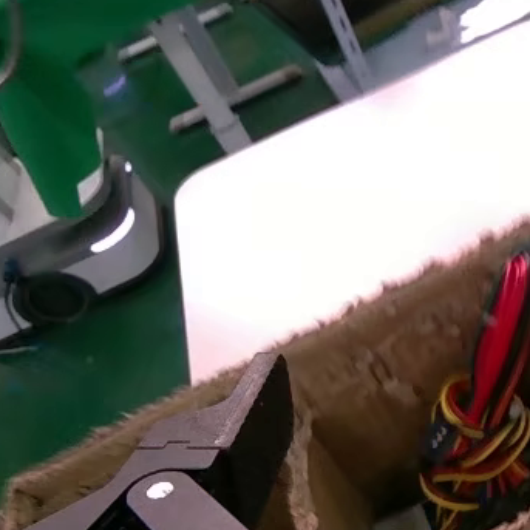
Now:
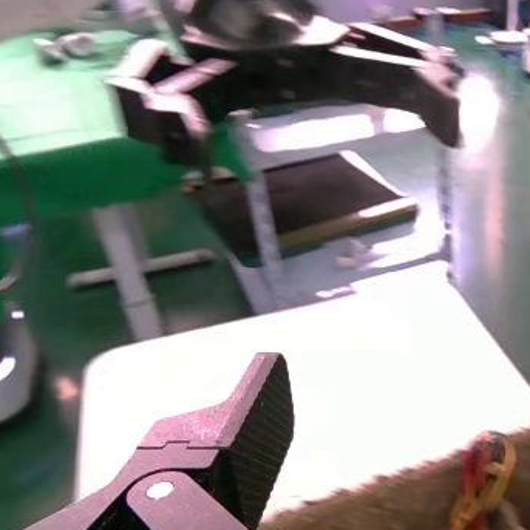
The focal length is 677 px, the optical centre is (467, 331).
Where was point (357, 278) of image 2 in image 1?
[452, 53]
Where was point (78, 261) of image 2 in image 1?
[173, 104]
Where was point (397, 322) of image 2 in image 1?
[500, 79]
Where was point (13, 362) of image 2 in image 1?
[132, 213]
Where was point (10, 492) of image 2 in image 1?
[166, 336]
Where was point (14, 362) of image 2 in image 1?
[134, 213]
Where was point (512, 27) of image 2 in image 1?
out of view
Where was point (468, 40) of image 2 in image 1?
out of view
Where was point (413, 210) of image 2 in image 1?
out of view
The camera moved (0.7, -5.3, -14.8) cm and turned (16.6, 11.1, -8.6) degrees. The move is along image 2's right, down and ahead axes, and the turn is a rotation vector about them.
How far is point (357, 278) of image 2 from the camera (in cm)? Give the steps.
Match in image 1: (452, 53)
Lens distortion: small
Without the rotation = (452, 53) rotated by (-16.6, -11.1, 8.6) degrees = (350, 251)
Disparity in y = 251 - 278 = -27 px
Pixels from centre = 251 - 331 = -80 px
Depth = (focal length · move down - pixels from centre · move ahead) / disparity = (677 · (-5.3) - (-80) · (-14.8)) / (-27) = (-3588.1 - 1184) / (-27) = -4772.1 / (-27) = 176.7 cm
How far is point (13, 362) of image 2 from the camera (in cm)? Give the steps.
Match in image 1: (132, 213)
Lens distortion: too large to triangulate
Depth ≈ 179.8 cm
